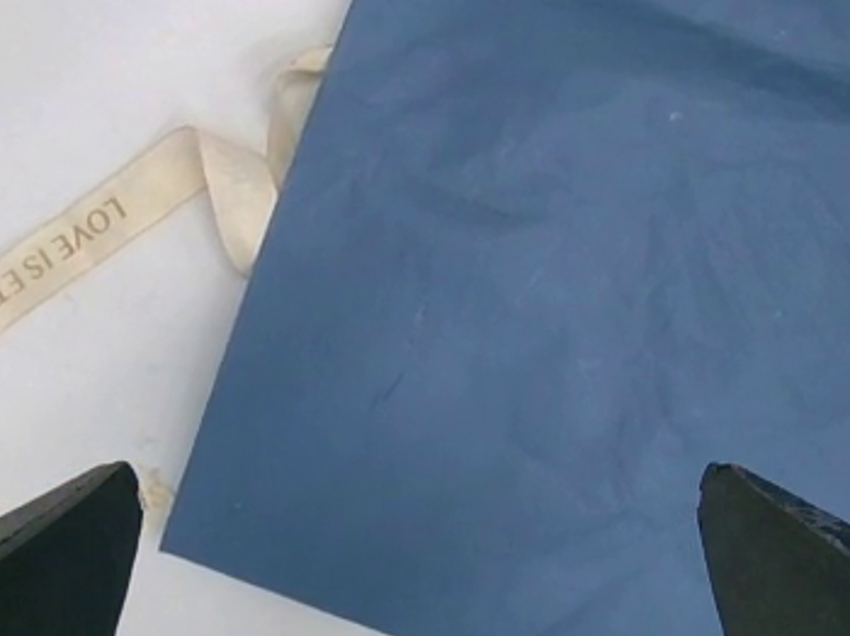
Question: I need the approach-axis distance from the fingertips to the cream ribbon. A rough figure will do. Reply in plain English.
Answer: Around 9 inches to go.

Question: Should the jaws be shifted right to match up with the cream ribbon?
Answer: no

